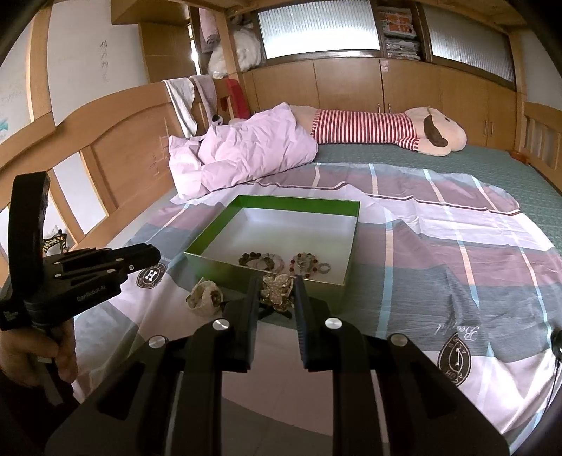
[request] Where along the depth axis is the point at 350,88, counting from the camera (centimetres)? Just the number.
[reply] 98.4
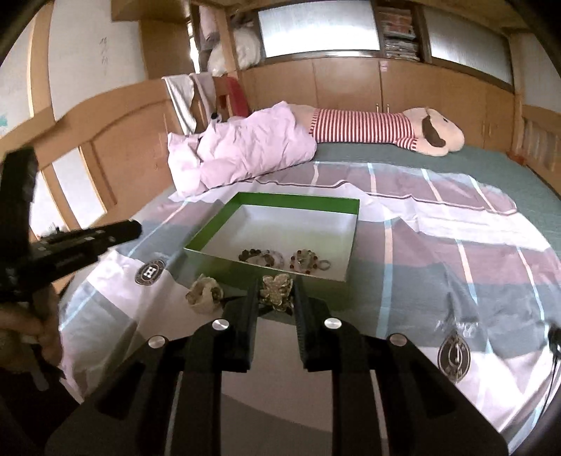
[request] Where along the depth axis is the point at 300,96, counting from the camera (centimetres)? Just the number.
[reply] 110.3
